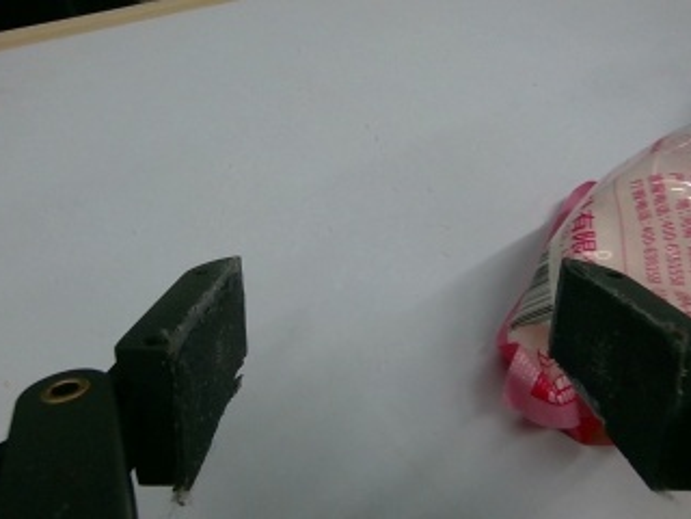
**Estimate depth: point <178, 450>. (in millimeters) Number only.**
71

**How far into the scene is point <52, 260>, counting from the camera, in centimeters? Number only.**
21.4

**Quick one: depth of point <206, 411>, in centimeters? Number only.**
8.0

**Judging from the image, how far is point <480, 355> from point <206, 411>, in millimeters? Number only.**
129

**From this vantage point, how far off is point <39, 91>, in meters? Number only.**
0.308

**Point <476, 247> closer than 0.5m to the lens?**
Yep.

